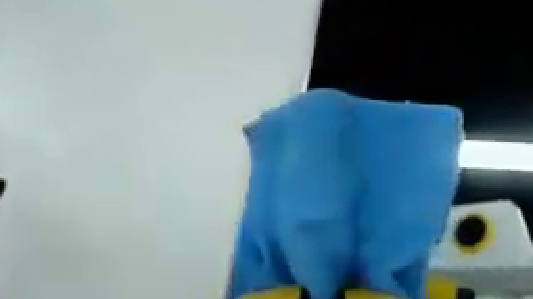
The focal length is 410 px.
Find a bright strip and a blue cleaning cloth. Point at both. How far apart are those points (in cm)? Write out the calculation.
Bright strip: at (478, 156), depth ≈ 12.8 cm
Blue cleaning cloth: at (353, 175), depth ≈ 11.3 cm
Difference across the image ≈ 4.5 cm
Depth difference = 12.8 - 11.3 = 1.5 cm
Straight-line distance = √(difference across the image² + depth difference²) = √(4.5² + 1.5²) = 4.7 cm
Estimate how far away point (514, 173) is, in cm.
12.1
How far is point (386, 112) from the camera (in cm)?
11.9
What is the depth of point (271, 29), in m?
0.184
